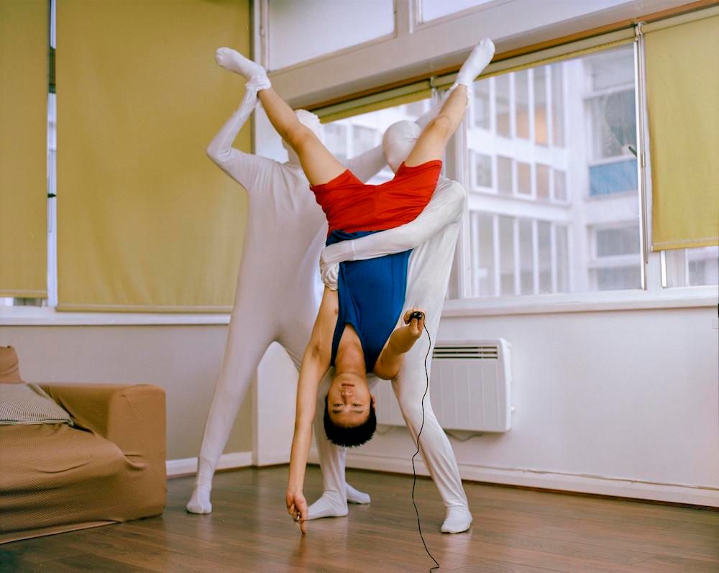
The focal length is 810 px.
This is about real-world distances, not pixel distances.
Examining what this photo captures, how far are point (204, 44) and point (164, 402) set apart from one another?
2.50 meters

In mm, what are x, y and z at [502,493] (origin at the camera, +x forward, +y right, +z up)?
(3928, 692, -999)

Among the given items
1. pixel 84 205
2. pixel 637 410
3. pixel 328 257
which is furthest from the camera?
pixel 84 205

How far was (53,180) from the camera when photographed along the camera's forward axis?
4.30 metres

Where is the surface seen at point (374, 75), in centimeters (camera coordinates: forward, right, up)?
(464, 8, 120)

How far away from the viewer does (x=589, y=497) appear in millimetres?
3770

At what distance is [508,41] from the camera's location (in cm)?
407

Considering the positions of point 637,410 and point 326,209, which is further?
point 637,410

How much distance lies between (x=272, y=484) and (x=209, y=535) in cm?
125

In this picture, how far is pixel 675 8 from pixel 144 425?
2.93m

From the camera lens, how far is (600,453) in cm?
382

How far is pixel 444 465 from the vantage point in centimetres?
306

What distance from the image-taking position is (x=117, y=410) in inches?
129

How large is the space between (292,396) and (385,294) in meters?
2.35

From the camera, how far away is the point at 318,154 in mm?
3229

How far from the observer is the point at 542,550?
274cm

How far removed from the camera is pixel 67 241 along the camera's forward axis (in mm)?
4309

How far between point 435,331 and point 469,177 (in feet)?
5.35

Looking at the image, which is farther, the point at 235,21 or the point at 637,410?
the point at 235,21

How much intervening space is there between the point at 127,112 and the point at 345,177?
6.58 feet

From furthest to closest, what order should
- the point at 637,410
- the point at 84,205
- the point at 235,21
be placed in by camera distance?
the point at 235,21
the point at 84,205
the point at 637,410

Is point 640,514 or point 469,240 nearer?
point 640,514

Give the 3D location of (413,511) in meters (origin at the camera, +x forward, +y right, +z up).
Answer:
(3.48, 0.23, -0.96)
